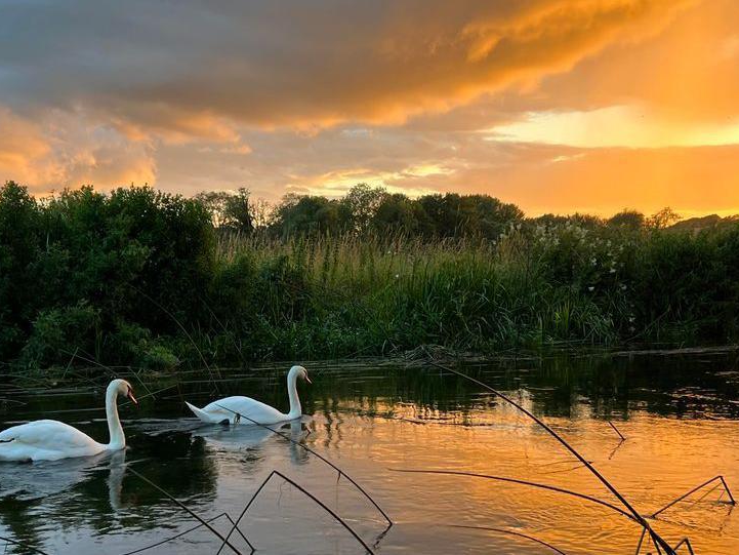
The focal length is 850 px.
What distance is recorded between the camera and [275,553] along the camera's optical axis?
5113 millimetres

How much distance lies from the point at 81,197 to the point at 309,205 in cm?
3179

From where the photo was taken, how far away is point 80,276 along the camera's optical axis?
1407 centimetres

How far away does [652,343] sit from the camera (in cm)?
1764

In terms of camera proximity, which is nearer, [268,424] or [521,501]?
[521,501]

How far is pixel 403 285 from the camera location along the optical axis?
58.9ft

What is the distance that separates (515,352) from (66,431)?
32.8ft

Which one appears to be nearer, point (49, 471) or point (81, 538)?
point (81, 538)

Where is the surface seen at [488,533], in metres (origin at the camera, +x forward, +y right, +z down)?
(5.41, 0.76, 1.64)

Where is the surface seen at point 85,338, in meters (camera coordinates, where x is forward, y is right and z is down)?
(13.95, -4.64, 0.99)

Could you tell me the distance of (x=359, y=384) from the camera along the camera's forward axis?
1256cm

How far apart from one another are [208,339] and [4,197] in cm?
420

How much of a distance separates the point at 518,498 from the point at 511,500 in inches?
2.8

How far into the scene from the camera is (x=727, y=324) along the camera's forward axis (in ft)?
62.2

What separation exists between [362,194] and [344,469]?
1757 inches

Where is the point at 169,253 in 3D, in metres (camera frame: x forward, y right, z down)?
(15.47, -3.63, -0.43)

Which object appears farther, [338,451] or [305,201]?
[305,201]

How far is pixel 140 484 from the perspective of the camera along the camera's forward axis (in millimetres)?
6961

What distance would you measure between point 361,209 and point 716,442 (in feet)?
139

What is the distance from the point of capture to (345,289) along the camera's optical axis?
18612 millimetres

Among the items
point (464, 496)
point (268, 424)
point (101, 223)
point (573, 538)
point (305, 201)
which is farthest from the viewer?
point (305, 201)

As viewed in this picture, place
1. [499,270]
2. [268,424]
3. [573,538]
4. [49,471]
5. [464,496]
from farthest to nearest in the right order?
[499,270] → [268,424] → [49,471] → [464,496] → [573,538]

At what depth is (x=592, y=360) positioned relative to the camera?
49.6 feet
